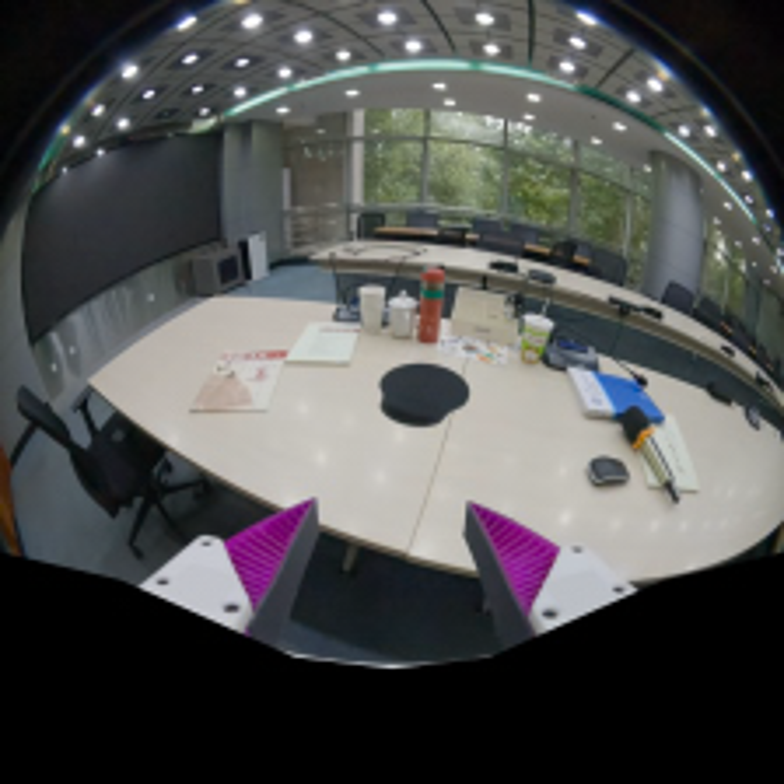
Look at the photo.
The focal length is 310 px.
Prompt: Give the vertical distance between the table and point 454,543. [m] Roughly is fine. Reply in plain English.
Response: Point 454,543 is 0.00 m above the table.

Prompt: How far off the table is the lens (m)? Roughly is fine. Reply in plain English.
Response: The camera is 0.42 m above the table.

